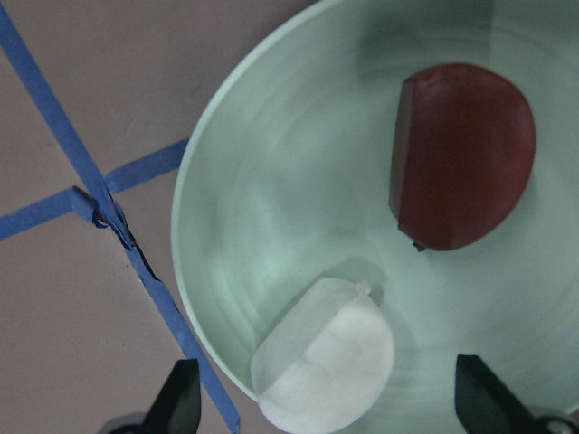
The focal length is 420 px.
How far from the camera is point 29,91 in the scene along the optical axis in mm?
171

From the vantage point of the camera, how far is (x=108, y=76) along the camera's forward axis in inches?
6.60

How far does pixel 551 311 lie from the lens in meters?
0.186

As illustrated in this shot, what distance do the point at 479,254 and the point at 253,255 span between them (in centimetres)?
9.9

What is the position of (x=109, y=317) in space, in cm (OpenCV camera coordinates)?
(-9.1, 5.0, 21.1)

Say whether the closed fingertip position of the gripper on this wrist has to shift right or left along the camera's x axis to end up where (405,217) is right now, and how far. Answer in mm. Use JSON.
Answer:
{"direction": "right", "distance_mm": 26}

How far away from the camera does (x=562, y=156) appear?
0.531 ft

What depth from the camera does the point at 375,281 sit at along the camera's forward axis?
7.49 inches

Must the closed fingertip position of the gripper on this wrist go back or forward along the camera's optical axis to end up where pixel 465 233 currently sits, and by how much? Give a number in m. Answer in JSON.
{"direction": "back", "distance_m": 0.021}

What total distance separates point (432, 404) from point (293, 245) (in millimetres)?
106

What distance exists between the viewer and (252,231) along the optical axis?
0.181 m

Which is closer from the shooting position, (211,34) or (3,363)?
(211,34)

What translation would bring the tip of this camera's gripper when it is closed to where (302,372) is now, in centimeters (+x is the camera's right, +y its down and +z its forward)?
(-0.8, 0.2, 0.2)

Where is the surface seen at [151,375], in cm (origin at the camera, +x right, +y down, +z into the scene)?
(-7.5, 8.4, 22.3)

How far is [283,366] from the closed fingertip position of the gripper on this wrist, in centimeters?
1.7

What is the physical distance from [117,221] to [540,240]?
185 millimetres

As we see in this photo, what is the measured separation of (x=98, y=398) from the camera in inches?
9.09

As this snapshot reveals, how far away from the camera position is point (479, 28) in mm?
141

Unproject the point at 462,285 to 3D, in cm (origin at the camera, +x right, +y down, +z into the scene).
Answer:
(7.7, 3.0, 18.8)

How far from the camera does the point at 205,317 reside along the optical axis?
17.9cm

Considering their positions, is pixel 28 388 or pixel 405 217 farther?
pixel 28 388

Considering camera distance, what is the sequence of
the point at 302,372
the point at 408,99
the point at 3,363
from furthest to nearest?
1. the point at 3,363
2. the point at 302,372
3. the point at 408,99

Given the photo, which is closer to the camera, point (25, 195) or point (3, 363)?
point (25, 195)

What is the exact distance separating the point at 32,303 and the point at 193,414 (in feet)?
0.406

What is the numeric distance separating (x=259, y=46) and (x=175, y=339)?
0.149 metres

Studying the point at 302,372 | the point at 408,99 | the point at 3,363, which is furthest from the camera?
the point at 3,363

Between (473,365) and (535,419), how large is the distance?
0.025 metres
